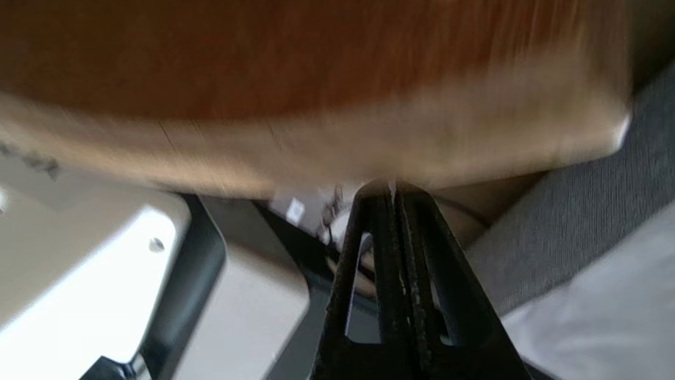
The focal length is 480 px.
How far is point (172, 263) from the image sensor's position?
0.934ft

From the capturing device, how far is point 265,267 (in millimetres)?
267

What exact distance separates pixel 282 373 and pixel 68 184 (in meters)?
0.165

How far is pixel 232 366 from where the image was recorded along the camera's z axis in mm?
294

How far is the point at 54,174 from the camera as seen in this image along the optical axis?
247 mm

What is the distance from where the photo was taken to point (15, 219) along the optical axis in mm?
212

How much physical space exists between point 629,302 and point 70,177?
467 millimetres

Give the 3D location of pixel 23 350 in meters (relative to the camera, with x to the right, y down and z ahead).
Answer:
(-0.128, 0.065, 0.190)

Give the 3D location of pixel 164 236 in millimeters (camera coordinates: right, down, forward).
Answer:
(-98, 26, 268)

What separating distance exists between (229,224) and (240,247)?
0.019 metres

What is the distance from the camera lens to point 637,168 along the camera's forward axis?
501mm

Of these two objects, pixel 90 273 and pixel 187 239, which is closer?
pixel 90 273

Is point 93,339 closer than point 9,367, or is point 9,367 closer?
point 9,367

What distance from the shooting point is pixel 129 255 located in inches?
9.98

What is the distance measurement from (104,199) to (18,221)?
0.043 meters

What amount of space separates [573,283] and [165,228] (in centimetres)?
45.4

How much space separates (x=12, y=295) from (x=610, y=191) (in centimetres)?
55.8

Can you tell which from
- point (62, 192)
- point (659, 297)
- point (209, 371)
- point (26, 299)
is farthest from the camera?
point (659, 297)

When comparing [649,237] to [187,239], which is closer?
[187,239]

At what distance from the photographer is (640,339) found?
40.9cm

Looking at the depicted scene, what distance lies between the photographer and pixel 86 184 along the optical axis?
0.823ft

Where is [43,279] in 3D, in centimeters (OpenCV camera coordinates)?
(-12.2, 3.7, 19.4)

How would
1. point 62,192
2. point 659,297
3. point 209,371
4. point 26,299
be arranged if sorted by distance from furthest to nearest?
point 659,297 > point 209,371 > point 62,192 > point 26,299
